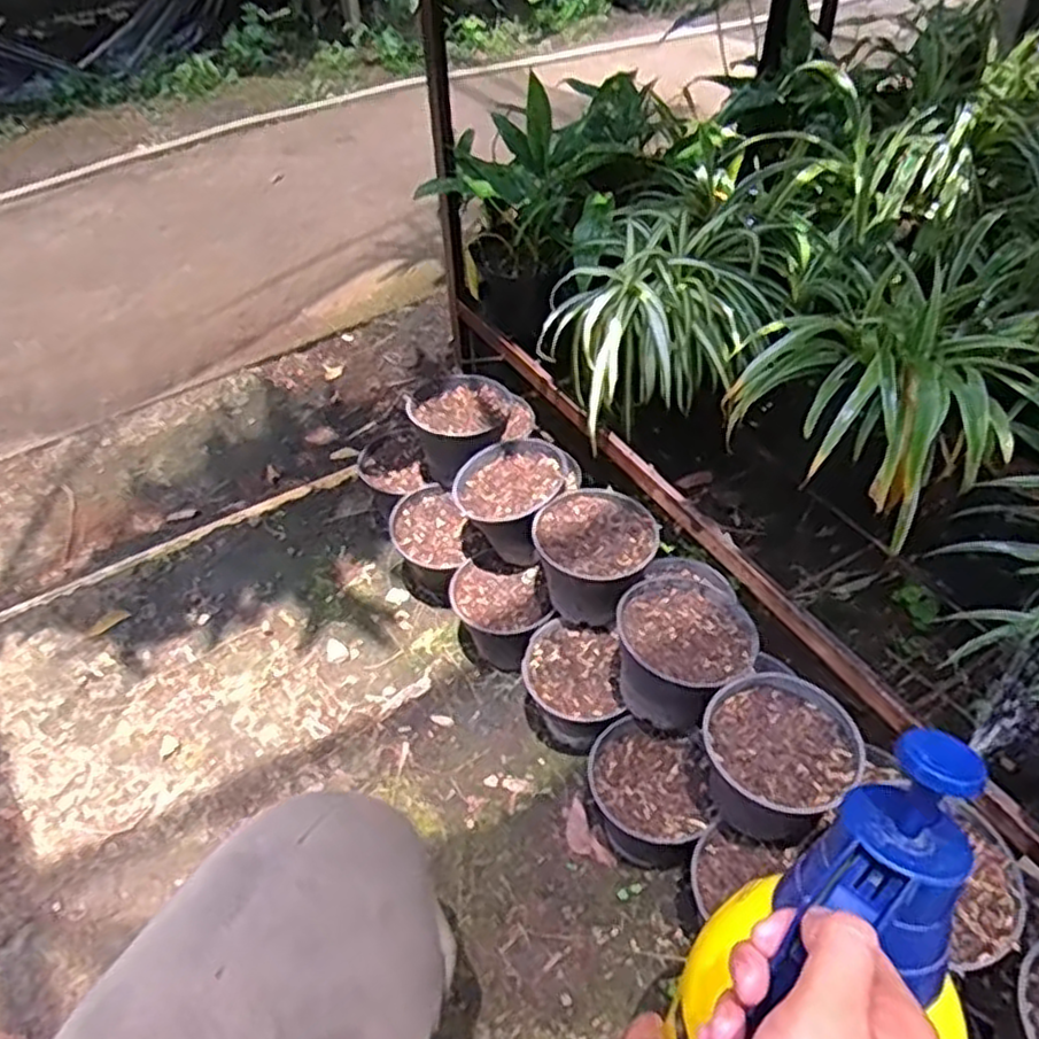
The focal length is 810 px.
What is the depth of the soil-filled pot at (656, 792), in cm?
77.0
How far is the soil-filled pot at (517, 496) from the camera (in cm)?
91.6
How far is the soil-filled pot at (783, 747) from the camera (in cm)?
69.0
